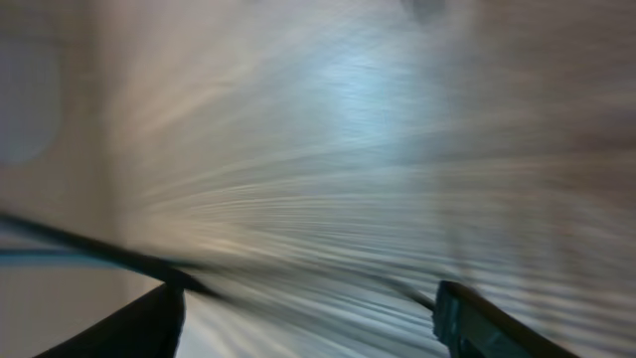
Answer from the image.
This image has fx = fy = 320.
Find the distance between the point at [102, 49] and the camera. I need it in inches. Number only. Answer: 26.7
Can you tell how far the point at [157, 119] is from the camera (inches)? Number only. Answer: 17.8
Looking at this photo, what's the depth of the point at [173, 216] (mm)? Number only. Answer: 438
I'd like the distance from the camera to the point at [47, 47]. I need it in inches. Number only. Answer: 26.3
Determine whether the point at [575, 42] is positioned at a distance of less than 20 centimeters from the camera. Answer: Yes
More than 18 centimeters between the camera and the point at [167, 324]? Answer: No
